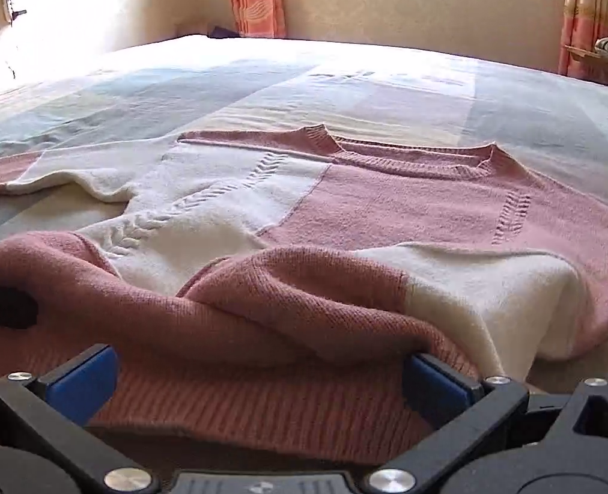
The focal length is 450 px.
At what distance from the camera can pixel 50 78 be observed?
1.060 meters

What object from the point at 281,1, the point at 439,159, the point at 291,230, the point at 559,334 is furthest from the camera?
the point at 281,1

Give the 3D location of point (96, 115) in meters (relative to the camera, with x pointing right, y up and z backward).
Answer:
(-0.339, 0.220, -0.660)

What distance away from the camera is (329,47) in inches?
51.05

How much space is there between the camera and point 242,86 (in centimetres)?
78.1

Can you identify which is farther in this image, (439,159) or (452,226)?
(439,159)

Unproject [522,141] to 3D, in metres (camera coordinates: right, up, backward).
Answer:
(0.297, 0.141, -0.543)

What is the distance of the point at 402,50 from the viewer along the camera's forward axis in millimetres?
1330

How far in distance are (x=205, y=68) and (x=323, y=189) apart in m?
0.726

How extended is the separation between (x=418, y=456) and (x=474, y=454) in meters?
0.011

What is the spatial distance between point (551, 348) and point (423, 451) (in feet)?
0.631

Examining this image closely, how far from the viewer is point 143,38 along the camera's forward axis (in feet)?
7.547

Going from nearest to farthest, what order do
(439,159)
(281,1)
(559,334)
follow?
(559,334) → (439,159) → (281,1)

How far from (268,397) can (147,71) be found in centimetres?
103.2

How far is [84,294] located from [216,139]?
0.386 metres

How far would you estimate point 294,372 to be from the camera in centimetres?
13.7

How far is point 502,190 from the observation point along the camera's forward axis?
0.402 meters

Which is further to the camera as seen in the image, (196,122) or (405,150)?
(196,122)

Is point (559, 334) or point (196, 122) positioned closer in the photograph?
point (559, 334)

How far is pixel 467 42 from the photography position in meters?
2.196

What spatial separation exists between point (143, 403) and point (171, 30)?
285.7 centimetres

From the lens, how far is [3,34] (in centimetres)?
146.7

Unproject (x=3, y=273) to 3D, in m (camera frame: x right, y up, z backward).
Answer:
(-0.120, -0.011, -0.151)
